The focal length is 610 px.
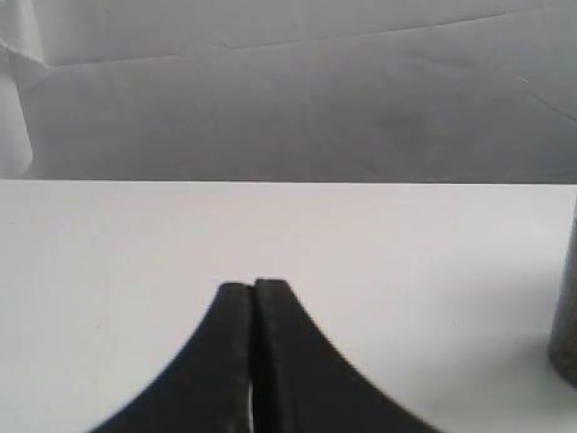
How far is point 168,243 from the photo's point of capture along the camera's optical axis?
1.826 ft

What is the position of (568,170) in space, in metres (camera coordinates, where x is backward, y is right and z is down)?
(-0.911, 0.398, -0.066)

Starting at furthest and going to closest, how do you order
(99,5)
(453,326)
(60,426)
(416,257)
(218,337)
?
(99,5), (416,257), (453,326), (60,426), (218,337)

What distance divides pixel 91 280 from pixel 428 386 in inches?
10.87

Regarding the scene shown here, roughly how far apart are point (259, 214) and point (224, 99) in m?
0.30

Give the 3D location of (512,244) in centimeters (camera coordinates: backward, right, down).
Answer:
(-55.2, 19.3, 2.4)

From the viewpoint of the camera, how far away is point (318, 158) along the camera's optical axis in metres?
0.89

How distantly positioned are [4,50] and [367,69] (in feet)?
1.59

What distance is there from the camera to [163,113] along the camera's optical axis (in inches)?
33.55

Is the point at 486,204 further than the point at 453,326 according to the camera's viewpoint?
Yes

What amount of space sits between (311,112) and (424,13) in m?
0.19

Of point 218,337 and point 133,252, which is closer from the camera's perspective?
point 218,337

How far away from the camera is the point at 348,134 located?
34.35 inches

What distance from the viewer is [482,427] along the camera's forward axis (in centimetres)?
37.0

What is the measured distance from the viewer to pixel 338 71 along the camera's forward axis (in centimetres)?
83.6

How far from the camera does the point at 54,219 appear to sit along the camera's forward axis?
60.1 centimetres

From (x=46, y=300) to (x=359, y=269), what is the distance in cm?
25.2

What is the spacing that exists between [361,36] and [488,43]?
0.552 feet

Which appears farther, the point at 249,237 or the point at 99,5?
the point at 99,5

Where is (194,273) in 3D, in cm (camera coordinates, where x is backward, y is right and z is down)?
(-51.3, -7.8, 4.8)

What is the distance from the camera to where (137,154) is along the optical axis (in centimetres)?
88.2

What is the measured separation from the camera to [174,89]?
0.84 meters

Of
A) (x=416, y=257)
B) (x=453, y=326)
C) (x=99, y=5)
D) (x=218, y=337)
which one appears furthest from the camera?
(x=99, y=5)
